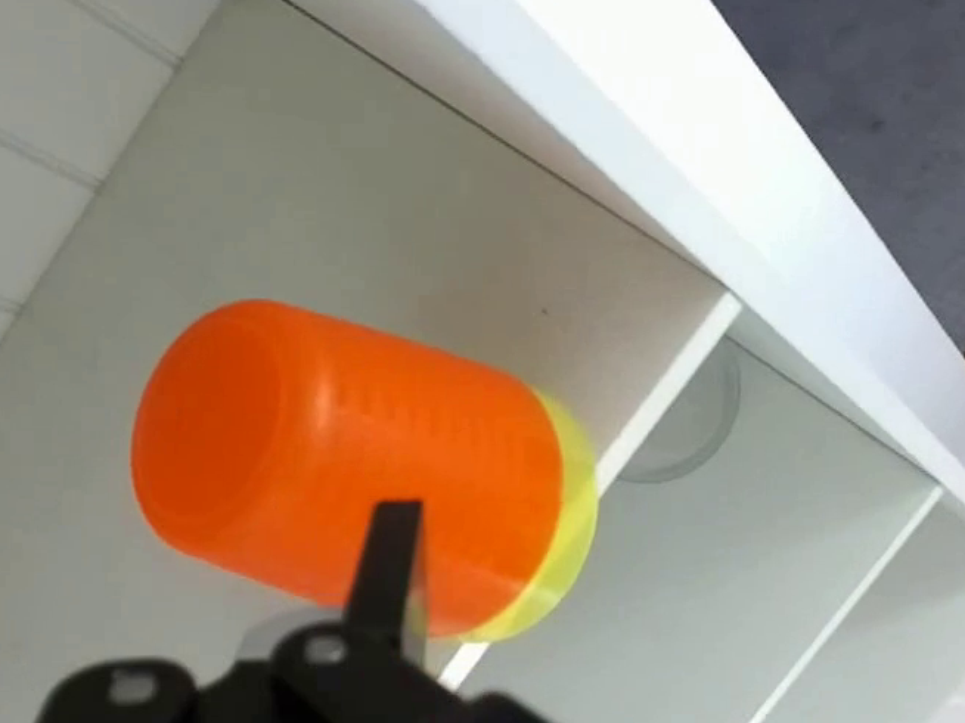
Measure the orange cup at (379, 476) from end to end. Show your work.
Real size ≈ 12.1 cm
Opposite edges: (140, 402), (589, 542)
Size in pixels = √((589 − 140)² + (542 − 402)²) = 470 px
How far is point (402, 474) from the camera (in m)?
0.236
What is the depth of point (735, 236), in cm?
27.2
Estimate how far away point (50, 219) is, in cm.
47.0
